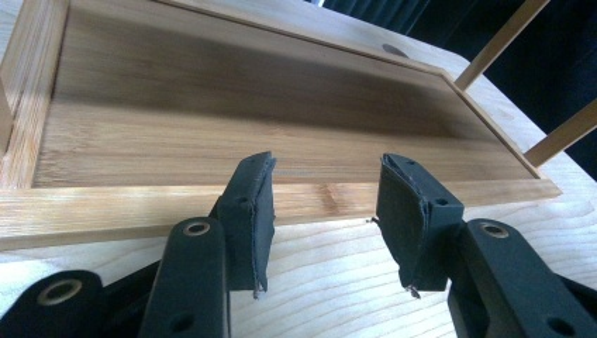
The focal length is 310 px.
[request] I need to know: is the bare bottom shelf at column 213, row 141 over 11 centimetres from the camera? True or false?
[reply] True.
[request] I need to know: is the spot at column 458, row 123 over 20 centimetres from the camera? True or false?
[reply] True.
[request] I need to know: is the spot at column 216, row 82 over 10 centimetres from the camera? True or false?
[reply] True.
[request] I need to know: is the spot at column 332, row 103 over 40 centimetres from the camera? True or false?
[reply] False.
[request] I need to know: is the spot at column 145, row 35 over 10 centimetres from the camera? True or false?
[reply] True.
[request] I need to know: is the spot at column 244, row 147 over 10 centimetres from the camera? True or false?
[reply] True.
